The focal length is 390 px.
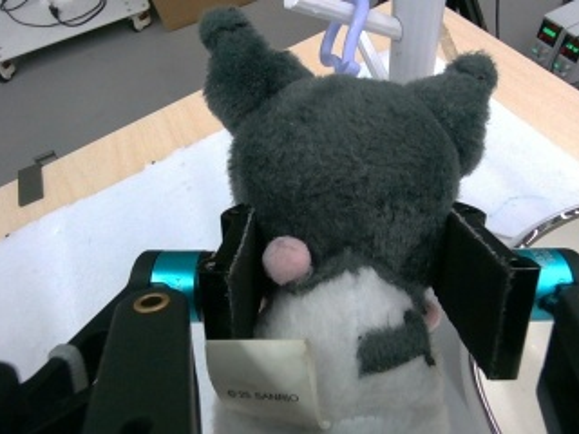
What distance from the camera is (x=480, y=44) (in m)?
0.363

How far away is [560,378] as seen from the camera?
0.207 feet

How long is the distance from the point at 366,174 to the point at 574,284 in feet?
0.149

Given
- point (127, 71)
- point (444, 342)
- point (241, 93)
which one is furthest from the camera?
point (127, 71)

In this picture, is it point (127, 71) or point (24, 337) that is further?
point (127, 71)

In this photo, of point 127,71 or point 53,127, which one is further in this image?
point 127,71

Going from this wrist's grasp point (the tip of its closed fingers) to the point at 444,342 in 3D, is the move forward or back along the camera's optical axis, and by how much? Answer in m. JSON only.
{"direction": "forward", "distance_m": 0.088}

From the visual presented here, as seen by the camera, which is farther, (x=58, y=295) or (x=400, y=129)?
(x=58, y=295)

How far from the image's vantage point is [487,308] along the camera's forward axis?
72 mm

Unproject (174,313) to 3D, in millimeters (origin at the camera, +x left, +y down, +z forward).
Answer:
(19, 16, 65)

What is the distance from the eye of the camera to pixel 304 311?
65mm

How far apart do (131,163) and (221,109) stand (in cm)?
28.9

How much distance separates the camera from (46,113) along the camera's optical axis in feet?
4.589

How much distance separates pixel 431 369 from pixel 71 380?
5.8cm

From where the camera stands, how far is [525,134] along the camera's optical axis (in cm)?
28.8

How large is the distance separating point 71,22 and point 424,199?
1.862m

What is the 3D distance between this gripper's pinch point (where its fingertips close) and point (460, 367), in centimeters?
12.9

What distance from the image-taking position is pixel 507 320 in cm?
6.8

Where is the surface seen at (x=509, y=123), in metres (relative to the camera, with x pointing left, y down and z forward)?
(-0.171, -0.072, 0.296)

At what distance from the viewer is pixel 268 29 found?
58.51 inches

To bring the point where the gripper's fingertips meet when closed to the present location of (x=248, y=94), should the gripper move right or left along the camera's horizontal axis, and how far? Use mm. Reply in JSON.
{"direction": "left", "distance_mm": 23}

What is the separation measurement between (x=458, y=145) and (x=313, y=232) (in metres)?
0.046

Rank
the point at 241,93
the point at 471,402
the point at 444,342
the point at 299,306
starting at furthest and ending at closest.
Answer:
the point at 444,342 > the point at 471,402 > the point at 241,93 > the point at 299,306

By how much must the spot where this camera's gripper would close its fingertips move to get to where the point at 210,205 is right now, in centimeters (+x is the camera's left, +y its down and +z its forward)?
(7.2, -1.5, 18.4)

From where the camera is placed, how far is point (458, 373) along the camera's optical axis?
192 mm

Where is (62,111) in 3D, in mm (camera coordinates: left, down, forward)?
(786, -368, 1393)
